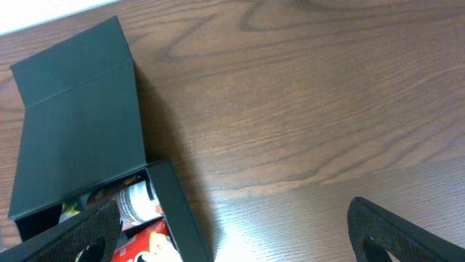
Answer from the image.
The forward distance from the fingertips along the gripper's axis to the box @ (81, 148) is 20.9 centimetres.
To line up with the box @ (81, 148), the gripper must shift left.
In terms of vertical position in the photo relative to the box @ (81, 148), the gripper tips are further down.
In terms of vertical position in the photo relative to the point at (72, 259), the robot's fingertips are further up.
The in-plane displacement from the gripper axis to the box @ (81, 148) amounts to 20.6 centimetres to the left and 8.6 centimetres down.
